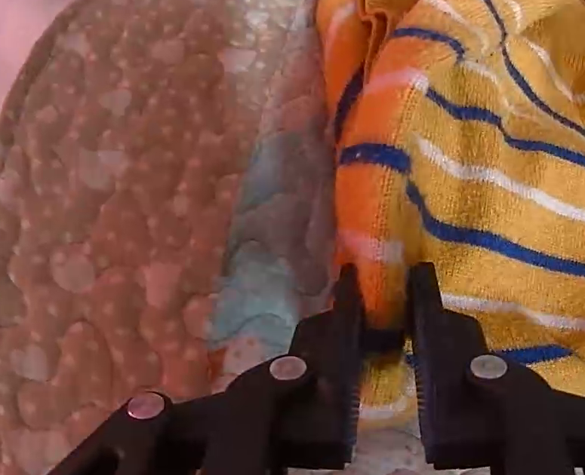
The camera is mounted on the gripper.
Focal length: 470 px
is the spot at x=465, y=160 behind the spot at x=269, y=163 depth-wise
Nope
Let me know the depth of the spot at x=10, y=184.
136 mm
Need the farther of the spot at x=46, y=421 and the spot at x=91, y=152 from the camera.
The spot at x=91, y=152
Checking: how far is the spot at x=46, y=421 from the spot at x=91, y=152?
88 mm
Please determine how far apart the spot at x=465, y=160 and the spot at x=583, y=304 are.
67 mm
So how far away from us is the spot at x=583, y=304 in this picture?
137 mm
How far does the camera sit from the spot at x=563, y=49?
178 mm
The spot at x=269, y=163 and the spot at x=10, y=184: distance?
93 mm
